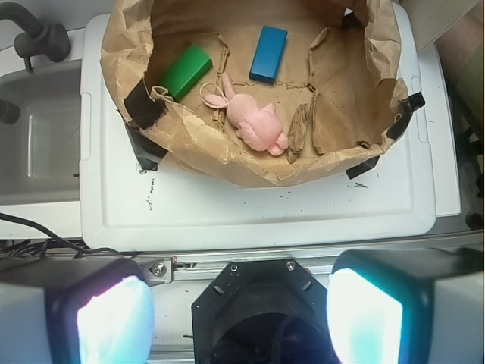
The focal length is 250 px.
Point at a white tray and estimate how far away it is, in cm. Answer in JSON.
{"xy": [266, 205], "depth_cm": 28.4}
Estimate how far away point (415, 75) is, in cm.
29.0
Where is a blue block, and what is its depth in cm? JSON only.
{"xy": [269, 54], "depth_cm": 27.9}
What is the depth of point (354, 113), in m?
0.285
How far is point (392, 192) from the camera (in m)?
0.283
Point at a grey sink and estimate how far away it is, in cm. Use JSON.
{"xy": [38, 136], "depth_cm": 30.2}
